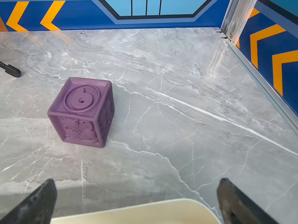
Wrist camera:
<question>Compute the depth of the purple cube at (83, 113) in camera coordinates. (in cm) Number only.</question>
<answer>17.0</answer>
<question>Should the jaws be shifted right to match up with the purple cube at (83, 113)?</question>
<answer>No</answer>
